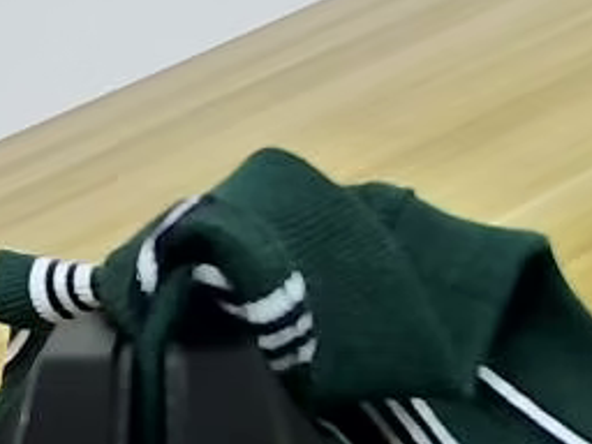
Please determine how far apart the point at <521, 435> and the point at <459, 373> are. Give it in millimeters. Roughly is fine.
About 16 millimetres
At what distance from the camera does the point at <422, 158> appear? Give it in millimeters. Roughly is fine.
About 455 millimetres
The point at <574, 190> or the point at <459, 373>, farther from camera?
The point at <574, 190>
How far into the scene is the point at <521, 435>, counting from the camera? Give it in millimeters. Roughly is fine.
About 114 millimetres
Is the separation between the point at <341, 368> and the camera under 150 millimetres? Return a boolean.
True
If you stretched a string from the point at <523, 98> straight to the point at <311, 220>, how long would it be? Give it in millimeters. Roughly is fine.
About 432 millimetres
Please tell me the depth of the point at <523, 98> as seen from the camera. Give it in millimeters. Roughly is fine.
About 502 millimetres
